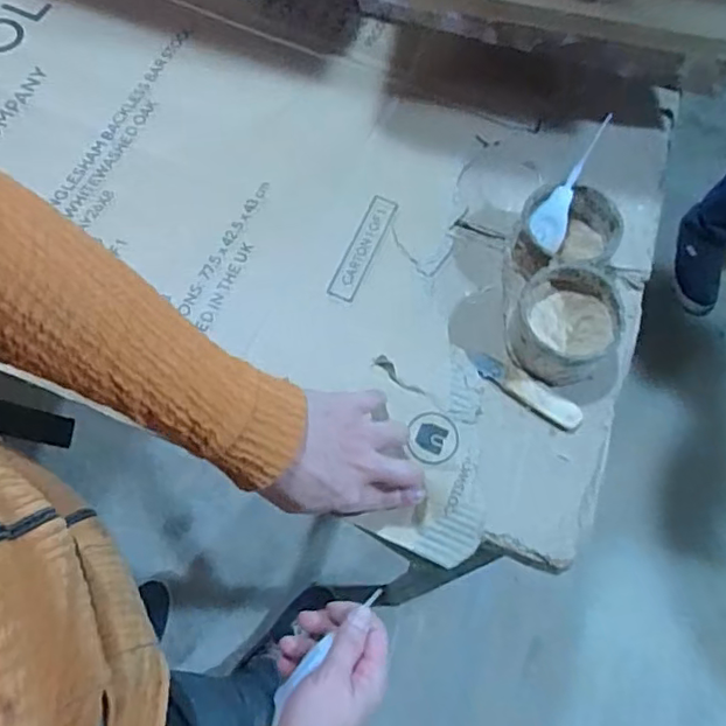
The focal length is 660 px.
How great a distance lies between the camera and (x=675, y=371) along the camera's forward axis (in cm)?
148.3

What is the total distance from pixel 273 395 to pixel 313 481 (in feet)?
0.210

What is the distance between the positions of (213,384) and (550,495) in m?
0.275

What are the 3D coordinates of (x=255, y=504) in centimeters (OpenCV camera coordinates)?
(-22.3, 29.3, 136.0)

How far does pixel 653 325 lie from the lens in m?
1.490

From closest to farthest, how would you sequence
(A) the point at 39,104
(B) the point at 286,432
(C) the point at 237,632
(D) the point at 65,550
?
(D) the point at 65,550 → (B) the point at 286,432 → (A) the point at 39,104 → (C) the point at 237,632

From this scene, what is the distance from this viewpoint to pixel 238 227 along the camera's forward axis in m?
0.562

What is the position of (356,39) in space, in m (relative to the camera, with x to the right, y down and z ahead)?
(-0.007, -0.332, 0.675)

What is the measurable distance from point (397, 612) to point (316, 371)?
86.1 centimetres

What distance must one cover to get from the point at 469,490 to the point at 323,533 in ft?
2.853

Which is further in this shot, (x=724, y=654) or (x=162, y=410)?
(x=724, y=654)

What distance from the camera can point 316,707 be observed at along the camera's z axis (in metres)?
0.423

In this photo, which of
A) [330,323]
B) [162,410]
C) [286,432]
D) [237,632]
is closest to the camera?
[162,410]

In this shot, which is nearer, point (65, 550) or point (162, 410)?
point (65, 550)

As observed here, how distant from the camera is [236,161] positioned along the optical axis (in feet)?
1.930

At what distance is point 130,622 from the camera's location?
39.7 cm

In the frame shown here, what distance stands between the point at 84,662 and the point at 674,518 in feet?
4.316

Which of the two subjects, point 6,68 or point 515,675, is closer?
point 6,68

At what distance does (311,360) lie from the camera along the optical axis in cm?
52.3

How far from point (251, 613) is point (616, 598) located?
0.702 m

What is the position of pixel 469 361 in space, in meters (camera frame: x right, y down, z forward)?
(0.086, -0.001, 0.530)

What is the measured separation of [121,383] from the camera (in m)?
0.342

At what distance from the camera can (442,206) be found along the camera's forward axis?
23.26 inches
